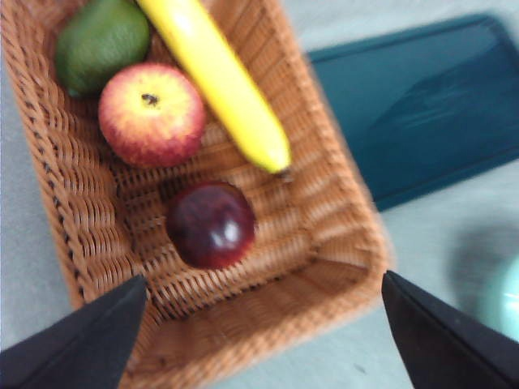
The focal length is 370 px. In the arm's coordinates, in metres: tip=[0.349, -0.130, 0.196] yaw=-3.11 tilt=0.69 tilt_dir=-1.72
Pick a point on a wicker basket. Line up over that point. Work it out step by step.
Wicker basket: pixel (314, 267)
Where the gripper would land: (236, 301)
Gap right in the picture ≈ 0.060 m
Gap up in the picture ≈ 0.025 m
Picture right, in the arm's axes = (cos(yaw), sin(yaw)) = (cos(-3.11), sin(-3.11)) = (-1.000, -0.032)
Picture up, in the arm's axes = (-sin(yaw), cos(yaw)) = (0.032, -1.000)
Move = gap right × picture right + gap up × picture up = 0.060 × (-1.000, -0.032) + 0.025 × (0.032, -1.000) = (-0.059, -0.027) m
New position = tip + move = (0.349, -0.130) + (-0.059, -0.027) = (0.290, -0.157) m
Length of the move = √((-0.059)² + (-0.027)²) = 0.065 m
Lined up to begin with (within 0.02 m)? 0.065 ≥ 0.02, so no
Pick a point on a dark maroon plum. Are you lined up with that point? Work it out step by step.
Dark maroon plum: pixel (209, 218)
Where the gripper would land: (236, 301)
Gap right in the picture ≈ -0.022 m
Gap up in the picture ≈ 0.048 m
Picture right, in the arm's axes = (cos(yaw), sin(yaw)) = (cos(-3.11), sin(-3.11)) = (-1.000, -0.032)
Picture up, in the arm's axes = (-sin(yaw), cos(yaw)) = (0.032, -1.000)
Move = gap right × picture right + gap up × picture up = -0.022 × (-1.000, -0.032) + 0.048 × (0.032, -1.000) = (0.024, -0.047) m
New position = tip + move = (0.349, -0.130) + (0.024, -0.047) = (0.373, -0.177) m
Length of the move = √(0.024² + (-0.047)²) = 0.053 m
Lined up (within 0.02 m)? 0.053 ≥ 0.02, so no
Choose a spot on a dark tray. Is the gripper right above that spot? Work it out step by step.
Dark tray: pixel (424, 99)
Where the gripper would land: (236, 301)
Gap right in the picture ≈ 0.184 m
Gap up in the picture ≈ 0.194 m
Picture right, in the arm's axes = (cos(yaw), sin(yaw)) = (cos(-3.11), sin(-3.11)) = (-1.000, -0.032)
Picture up, in the arm's axes = (-sin(yaw), cos(yaw)) = (0.032, -1.000)
Move = gap right × picture right + gap up × picture up = 0.184 × (-1.000, -0.032) + 0.194 × (0.032, -1.000) = (-0.178, -0.200) m
New position = tip + move = (0.349, -0.130) + (-0.178, -0.200) = (0.171, -0.330) m
Length of the move = √((-0.178)² + (-0.200)²) = 0.268 m
Lined up (within 0.02 m)? 0.268 ≥ 0.02, so no
